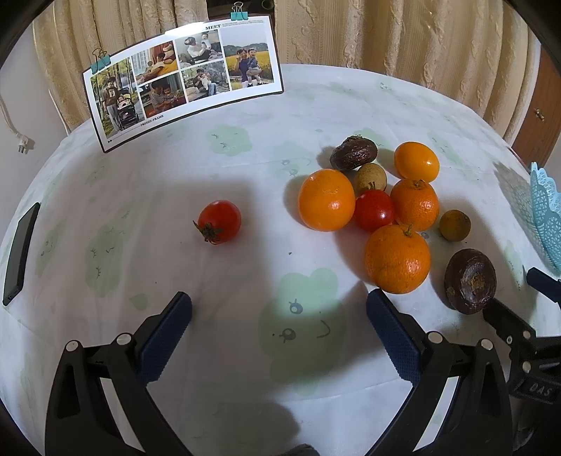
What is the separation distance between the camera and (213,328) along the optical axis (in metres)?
0.104

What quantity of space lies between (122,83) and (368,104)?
36.3cm

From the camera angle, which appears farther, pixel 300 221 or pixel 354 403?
pixel 300 221

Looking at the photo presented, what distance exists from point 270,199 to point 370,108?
0.765ft

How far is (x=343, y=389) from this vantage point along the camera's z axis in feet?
0.273

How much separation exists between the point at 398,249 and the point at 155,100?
325 millimetres

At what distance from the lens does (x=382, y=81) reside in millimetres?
330

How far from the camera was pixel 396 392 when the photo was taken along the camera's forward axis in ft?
0.256

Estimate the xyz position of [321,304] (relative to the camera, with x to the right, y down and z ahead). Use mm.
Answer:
(23, 39, 110)

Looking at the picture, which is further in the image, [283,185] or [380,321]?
[283,185]

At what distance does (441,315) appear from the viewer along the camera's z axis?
100 millimetres

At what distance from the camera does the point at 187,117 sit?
0.839 feet

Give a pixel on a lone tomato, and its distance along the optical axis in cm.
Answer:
(219, 221), 12.2 cm

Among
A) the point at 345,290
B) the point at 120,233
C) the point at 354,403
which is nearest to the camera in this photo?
the point at 354,403

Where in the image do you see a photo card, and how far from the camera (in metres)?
(182,81), 0.224 metres

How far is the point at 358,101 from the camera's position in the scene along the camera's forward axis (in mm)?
269

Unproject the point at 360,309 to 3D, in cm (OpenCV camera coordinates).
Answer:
(4.5, 4.3, 10.7)

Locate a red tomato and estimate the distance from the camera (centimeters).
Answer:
(373, 210), 12.4 centimeters

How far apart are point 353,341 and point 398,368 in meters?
0.034

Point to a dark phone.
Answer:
[21,249]

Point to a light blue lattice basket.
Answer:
(547, 207)

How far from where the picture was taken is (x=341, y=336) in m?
0.099
